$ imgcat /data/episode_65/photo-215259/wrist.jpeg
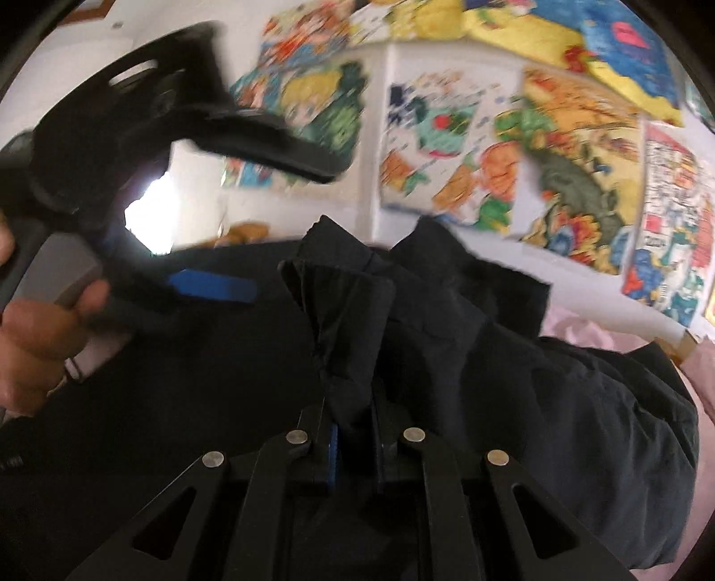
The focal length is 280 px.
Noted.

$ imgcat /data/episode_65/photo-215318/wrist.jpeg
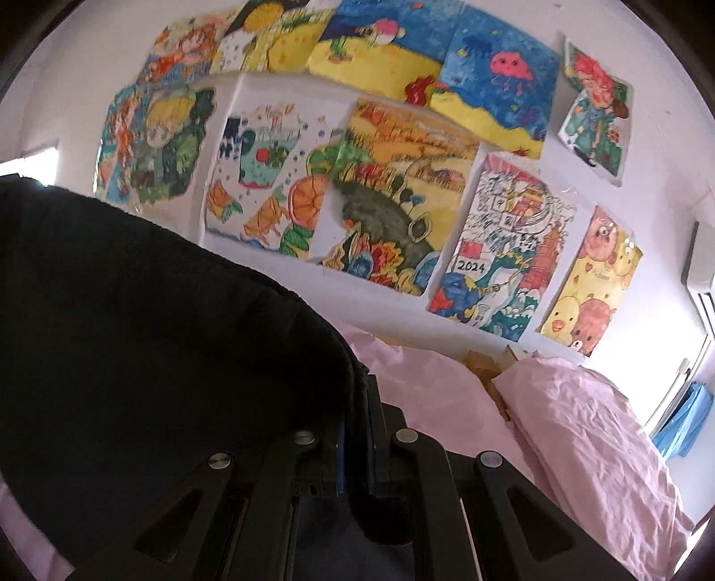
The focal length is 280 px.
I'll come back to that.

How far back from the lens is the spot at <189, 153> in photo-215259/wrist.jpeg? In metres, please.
Approximately 0.725 metres.
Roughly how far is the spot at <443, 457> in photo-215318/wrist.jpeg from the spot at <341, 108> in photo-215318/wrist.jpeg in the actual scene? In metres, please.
Approximately 0.561 metres.
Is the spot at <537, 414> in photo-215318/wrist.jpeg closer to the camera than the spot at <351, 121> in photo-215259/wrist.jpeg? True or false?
True.
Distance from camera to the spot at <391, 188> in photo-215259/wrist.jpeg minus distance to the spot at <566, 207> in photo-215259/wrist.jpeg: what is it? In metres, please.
Approximately 0.146 metres.
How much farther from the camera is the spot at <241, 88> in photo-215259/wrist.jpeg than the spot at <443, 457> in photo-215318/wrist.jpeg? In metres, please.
0.448 metres.
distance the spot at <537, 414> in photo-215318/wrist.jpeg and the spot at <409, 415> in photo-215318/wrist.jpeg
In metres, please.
Approximately 0.229 metres.
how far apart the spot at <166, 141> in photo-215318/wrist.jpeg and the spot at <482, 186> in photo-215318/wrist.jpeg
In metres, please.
Approximately 0.730 metres.
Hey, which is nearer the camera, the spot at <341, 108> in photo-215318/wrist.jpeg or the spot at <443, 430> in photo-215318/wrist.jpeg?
The spot at <443, 430> in photo-215318/wrist.jpeg.
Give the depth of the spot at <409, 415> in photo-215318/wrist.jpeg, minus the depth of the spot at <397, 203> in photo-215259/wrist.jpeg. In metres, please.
-0.119 metres.
